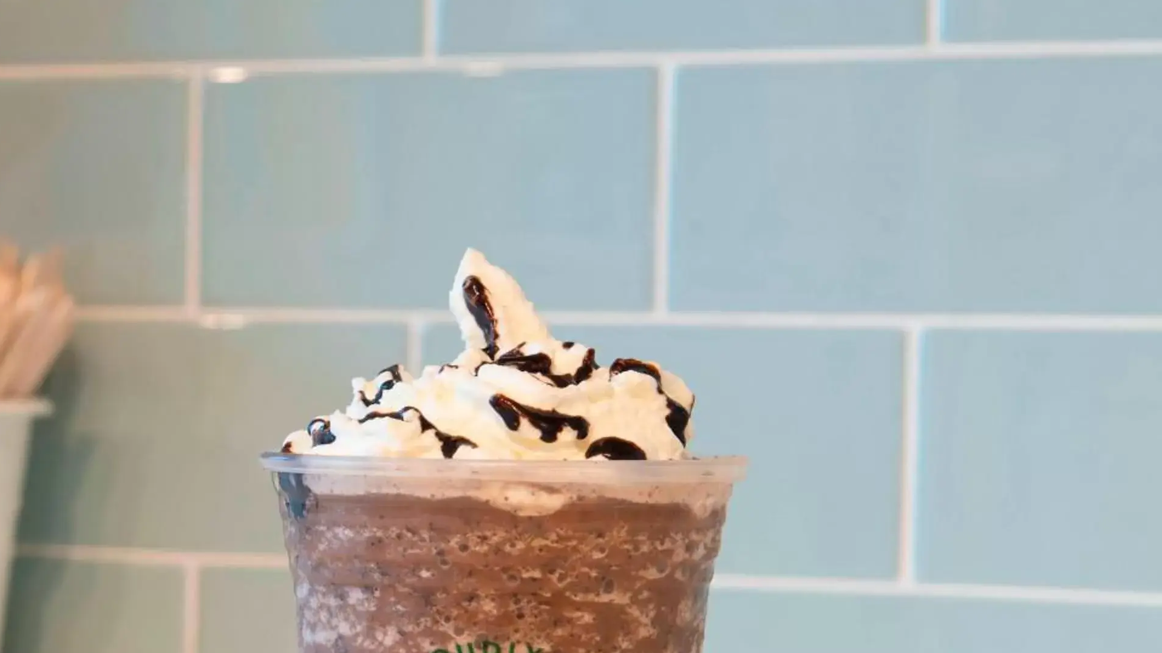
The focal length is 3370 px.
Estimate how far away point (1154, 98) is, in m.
0.930
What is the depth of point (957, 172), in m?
0.947
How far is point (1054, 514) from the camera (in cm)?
94.2
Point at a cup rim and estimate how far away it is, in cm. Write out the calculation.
Location: (514, 470)
Edge pixels: (259, 459), (744, 470)
Span in pixels = √((744 - 259)² + (470 - 459)²) = 485 px
Physical span ≈ 9.9 cm
Depth = focal length × physical span / span in pixels = 3370 × 9.9 / 485 = 68.8 cm
